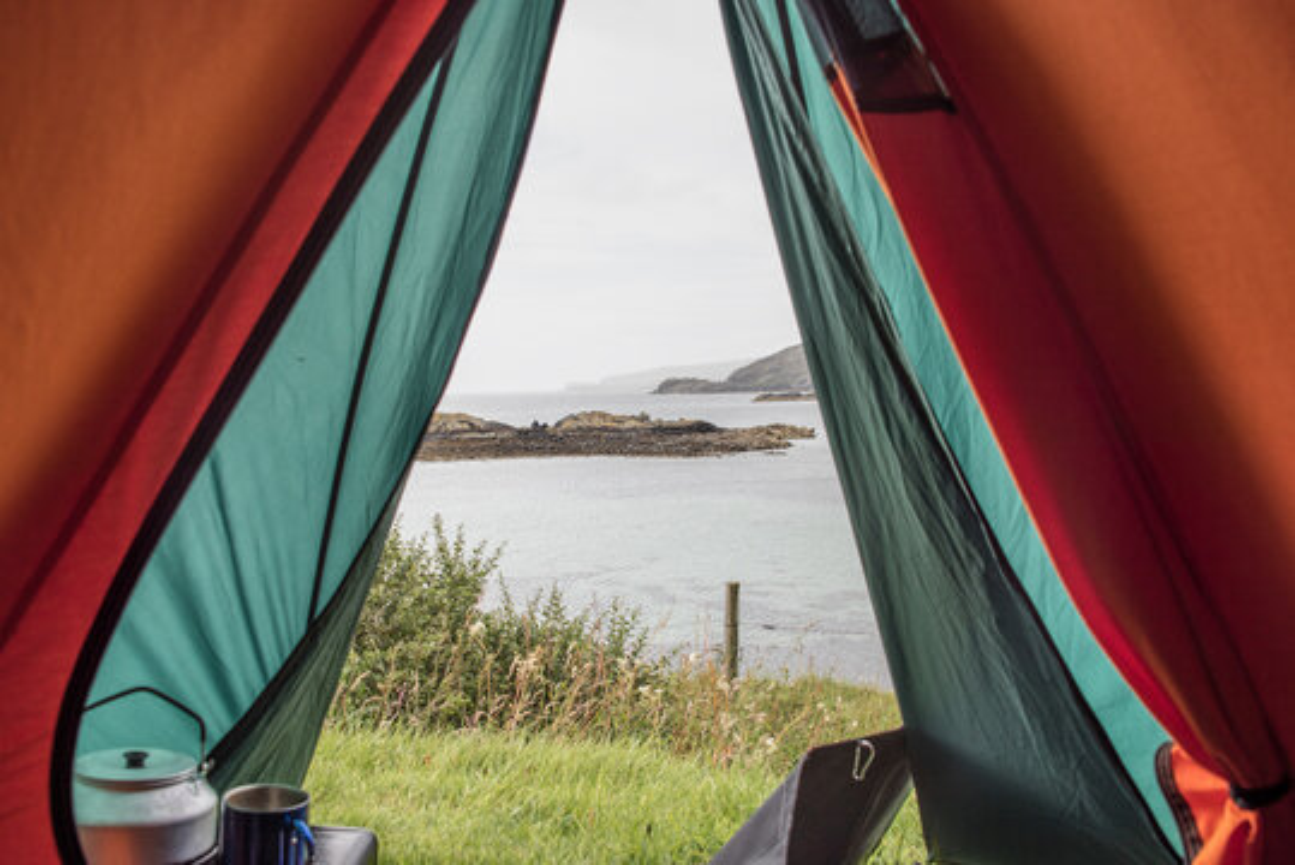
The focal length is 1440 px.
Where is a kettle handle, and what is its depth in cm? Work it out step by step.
Pixel: (164, 700)
Edge pixels: (109, 695), (205, 734)
Span in the image = √((205 - 109)² + (734 - 695)²) = 104 px
Physical span ≈ 11.4 cm
Distance from the camera = focal length · physical span / span in the image = 1440 · 11.4 / 104 = 157.8 cm
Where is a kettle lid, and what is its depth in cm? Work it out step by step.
Pixel: (135, 767)
Edge pixels: (78, 770), (195, 767)
Span in the image = √((195 - 78)² + (770 - 767)²) = 117 px
Physical span ≈ 12.3 cm
Distance from the camera = focal length · physical span / span in the image = 1440 · 12.3 / 117 = 151.4 cm
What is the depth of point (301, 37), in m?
1.47
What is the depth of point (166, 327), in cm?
146.6
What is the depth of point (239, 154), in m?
1.46
